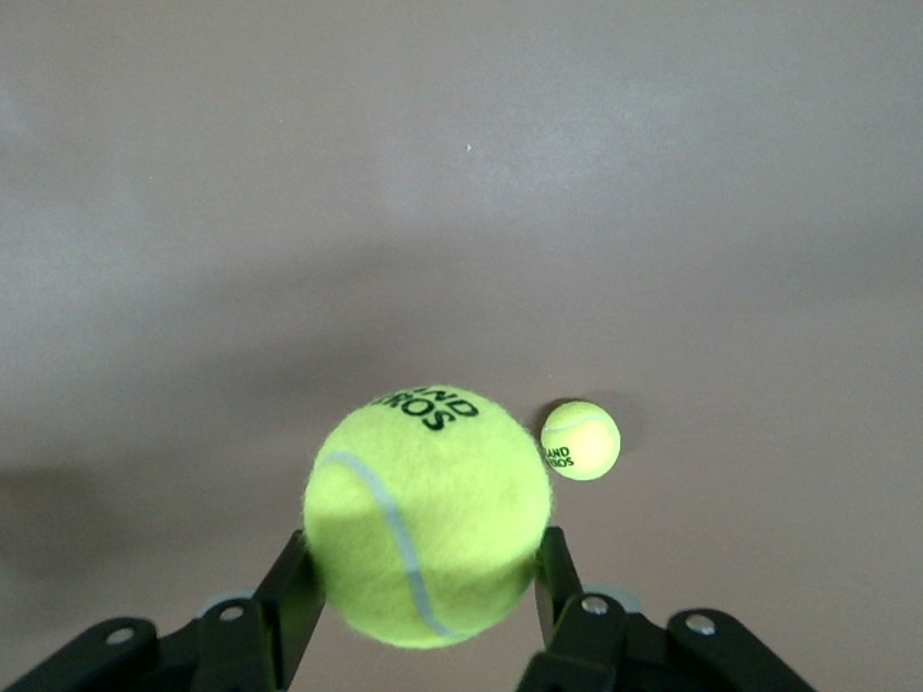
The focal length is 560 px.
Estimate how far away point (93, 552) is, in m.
0.542
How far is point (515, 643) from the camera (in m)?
0.576
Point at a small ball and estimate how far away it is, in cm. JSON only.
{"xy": [580, 440], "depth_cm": 45.7}
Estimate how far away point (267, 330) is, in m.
0.489
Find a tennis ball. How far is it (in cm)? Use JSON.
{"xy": [429, 513], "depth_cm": 12.7}
